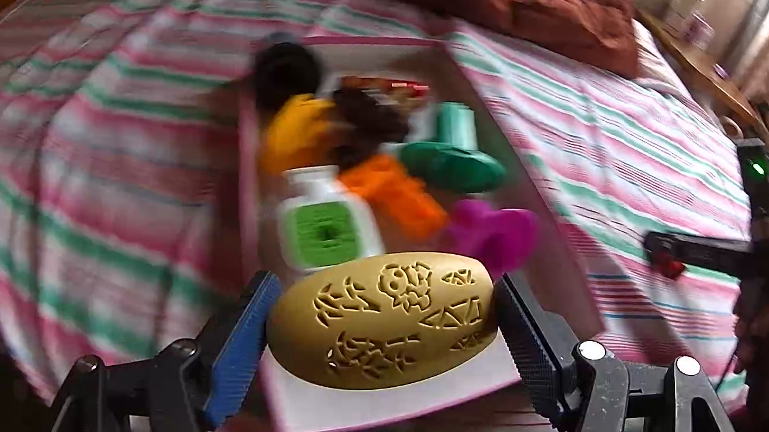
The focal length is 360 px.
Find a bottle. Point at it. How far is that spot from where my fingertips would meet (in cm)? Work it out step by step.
Where the fingertips would meet: at (385, 273), depth ≈ 13.1 cm
Bottle: at (325, 225), depth ≈ 17.5 cm
Forward = object depth - fingertip depth = 17.5 - 13.1 = 4.4 cm
Right of the fingertips ≈ -3.0 cm
Down from the fingertips ≈ -1.2 cm
Straight-line distance = sqrt(forward^2 + right^2 + down^2) = sqrt(4.4^2 + (-3.0)^2 + (-1.2)^2) = 5.5 cm
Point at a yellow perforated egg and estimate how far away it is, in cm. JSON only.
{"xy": [383, 321], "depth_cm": 9.4}
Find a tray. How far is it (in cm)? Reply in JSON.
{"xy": [302, 408], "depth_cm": 15.2}
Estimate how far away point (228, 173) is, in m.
0.23
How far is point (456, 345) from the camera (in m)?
0.10
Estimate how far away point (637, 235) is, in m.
0.29
